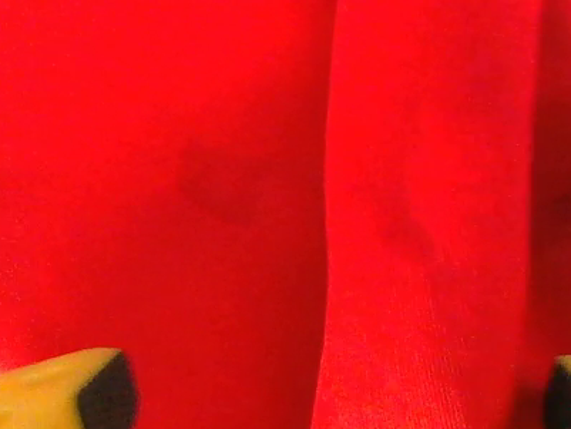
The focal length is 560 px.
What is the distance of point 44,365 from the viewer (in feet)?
0.294

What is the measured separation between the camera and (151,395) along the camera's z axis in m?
0.112

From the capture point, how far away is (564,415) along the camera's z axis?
0.281ft

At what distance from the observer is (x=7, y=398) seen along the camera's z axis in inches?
3.10

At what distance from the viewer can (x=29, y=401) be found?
0.077 m

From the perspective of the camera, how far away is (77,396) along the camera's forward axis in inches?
3.18
